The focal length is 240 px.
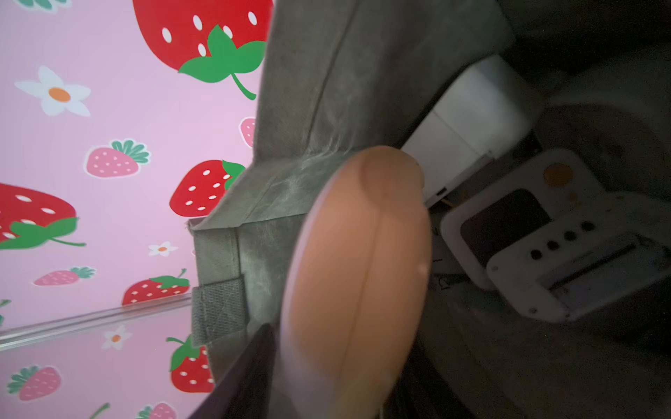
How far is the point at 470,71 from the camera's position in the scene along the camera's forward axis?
11.3cm

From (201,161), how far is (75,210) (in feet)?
0.757

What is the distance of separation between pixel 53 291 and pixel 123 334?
0.727 feet

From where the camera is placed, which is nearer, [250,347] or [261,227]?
[250,347]

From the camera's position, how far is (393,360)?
0.066m

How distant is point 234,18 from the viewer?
0.317m

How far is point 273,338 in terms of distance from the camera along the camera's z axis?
0.084 m

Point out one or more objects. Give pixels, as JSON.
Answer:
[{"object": "white gadgets", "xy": [526, 236]}, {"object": "alarm clock", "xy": [359, 276]}]

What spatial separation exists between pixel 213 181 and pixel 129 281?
0.402m

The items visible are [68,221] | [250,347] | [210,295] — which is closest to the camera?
[250,347]

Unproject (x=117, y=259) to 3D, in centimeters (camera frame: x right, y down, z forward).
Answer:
(-51.1, 12.0, 55.9)

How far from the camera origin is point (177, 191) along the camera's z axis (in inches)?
19.28

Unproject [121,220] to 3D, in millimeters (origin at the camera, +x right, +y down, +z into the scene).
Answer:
(-435, 29, 485)

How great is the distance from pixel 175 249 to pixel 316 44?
691 millimetres

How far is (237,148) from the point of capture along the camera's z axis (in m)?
0.471

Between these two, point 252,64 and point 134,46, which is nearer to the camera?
point 134,46

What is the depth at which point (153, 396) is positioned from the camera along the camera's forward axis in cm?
64.4

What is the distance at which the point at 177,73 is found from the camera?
0.337 metres
